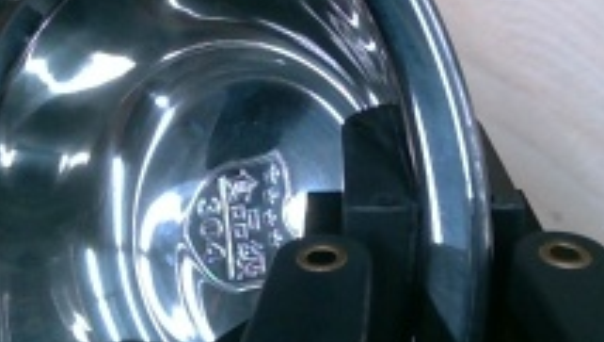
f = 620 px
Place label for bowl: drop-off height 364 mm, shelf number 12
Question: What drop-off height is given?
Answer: The drop-off height is 364 mm.

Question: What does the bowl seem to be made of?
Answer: It seems to be made of polished metal, probably stainless steel.

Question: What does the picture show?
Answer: A close-up of a shiny bowl with a stamped emblem inside, with black gripper fingers at its rim and a pale surface to the right.

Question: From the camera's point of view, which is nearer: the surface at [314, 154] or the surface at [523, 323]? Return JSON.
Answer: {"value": "surface at [523, 323]"}

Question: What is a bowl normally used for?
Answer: Holding food

